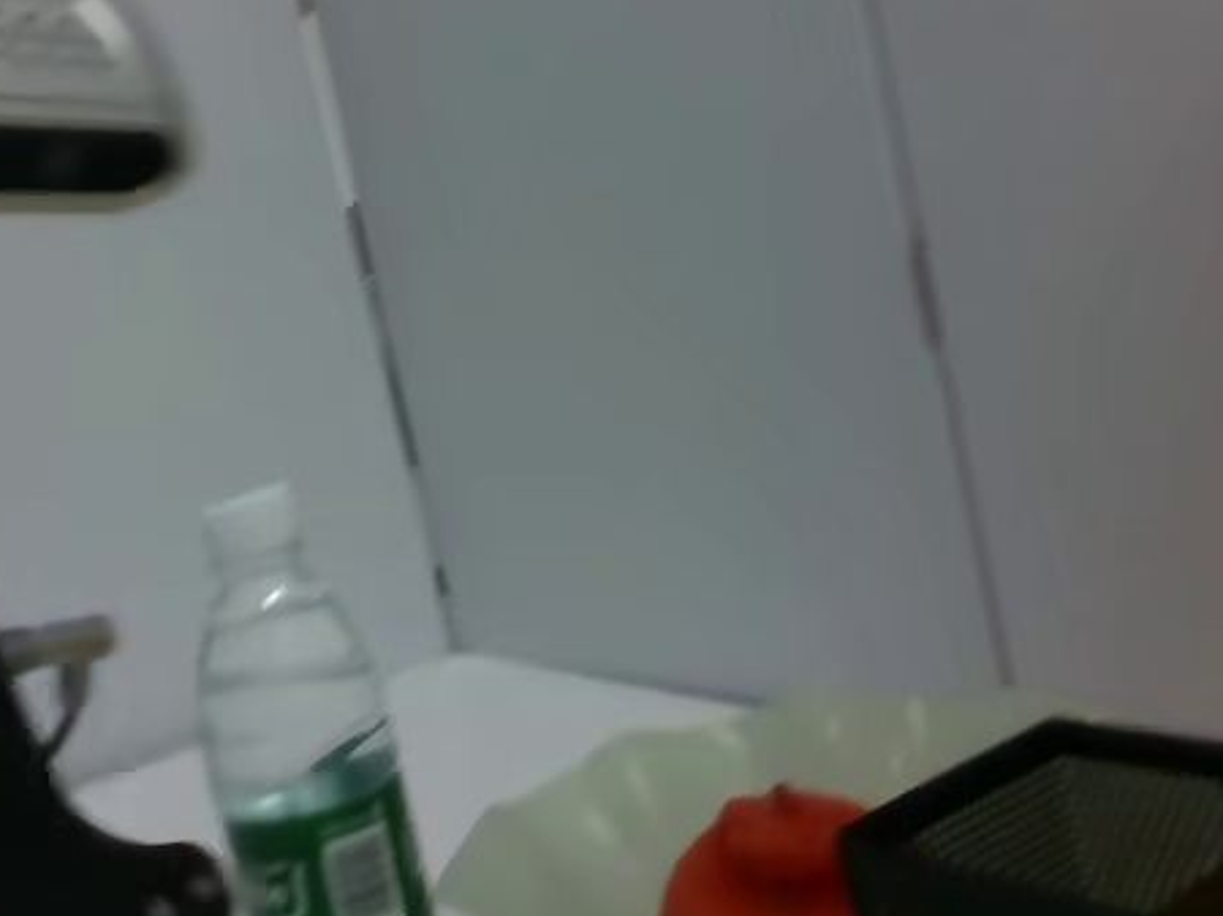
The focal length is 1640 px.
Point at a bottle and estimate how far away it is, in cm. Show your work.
Location: (297, 732)
Edges: (212, 782), (391, 737)
Span in pixels = √((391 − 212)² + (782 − 737)²) = 185 px
Actual span ≈ 5.7 cm
Distance from the camera = focal length × actual span / span in pixels = 1640 × 5.7 / 185 = 50.5 cm
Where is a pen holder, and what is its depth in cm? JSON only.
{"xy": [1053, 822], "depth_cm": 36.2}
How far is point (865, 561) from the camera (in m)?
0.691
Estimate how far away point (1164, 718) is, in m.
0.586
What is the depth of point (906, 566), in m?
0.672
